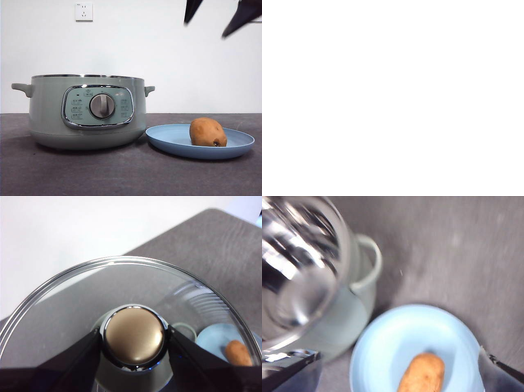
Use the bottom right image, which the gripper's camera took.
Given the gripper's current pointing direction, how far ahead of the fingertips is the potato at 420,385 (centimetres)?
roughly 12.6 cm

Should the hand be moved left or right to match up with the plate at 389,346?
left

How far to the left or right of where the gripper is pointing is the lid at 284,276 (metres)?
0.207 m to the left

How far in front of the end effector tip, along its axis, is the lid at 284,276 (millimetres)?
roughly 281 mm

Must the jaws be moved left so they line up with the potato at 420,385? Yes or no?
no

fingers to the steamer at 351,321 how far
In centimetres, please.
roughly 19.7 cm

